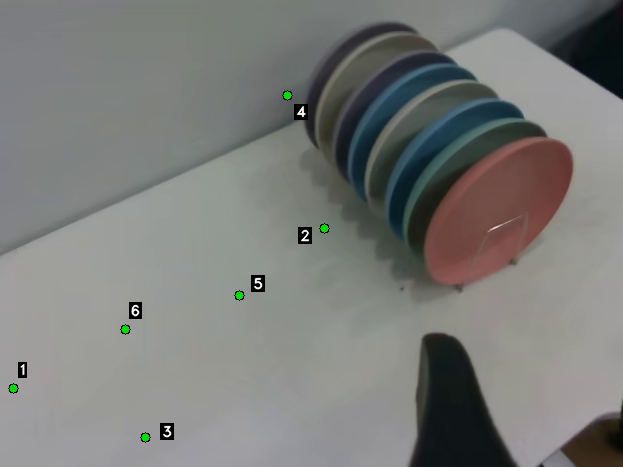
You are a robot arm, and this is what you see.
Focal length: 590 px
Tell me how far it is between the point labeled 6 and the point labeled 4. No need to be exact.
35 centimetres
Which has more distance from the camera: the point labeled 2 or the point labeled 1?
the point labeled 2
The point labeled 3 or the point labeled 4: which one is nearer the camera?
the point labeled 3
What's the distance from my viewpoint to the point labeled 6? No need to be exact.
63 centimetres
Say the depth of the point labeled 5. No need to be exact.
65 centimetres
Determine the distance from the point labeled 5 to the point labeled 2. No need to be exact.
13 centimetres
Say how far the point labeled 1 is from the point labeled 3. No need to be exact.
14 centimetres
